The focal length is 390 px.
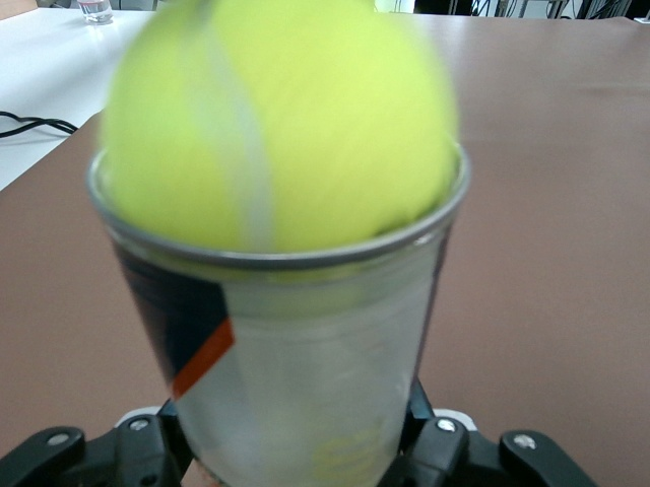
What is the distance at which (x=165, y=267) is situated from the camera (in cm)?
7.6

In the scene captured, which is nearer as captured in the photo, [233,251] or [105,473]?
[233,251]

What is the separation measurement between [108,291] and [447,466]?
0.320 m

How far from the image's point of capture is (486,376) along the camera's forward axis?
0.271 meters

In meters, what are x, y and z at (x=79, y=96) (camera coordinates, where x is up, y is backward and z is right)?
(0.254, -0.655, -0.417)

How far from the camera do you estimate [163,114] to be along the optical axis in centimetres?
7.6

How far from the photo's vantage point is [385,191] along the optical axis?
82mm

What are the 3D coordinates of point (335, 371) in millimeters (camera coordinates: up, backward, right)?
(-28, -90, 2)

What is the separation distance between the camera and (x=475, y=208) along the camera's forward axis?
1.375 ft

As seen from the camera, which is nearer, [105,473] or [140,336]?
[105,473]

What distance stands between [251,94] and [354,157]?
23 mm

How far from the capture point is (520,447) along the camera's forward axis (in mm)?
100

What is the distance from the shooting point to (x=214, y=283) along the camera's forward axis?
0.076m

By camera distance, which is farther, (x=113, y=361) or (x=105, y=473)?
(x=113, y=361)

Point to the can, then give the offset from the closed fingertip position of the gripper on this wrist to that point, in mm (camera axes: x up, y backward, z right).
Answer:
(304, 375), offset (34, 77, 5)

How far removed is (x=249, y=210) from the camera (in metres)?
0.076

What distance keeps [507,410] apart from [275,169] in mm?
250

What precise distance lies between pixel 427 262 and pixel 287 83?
4.9cm
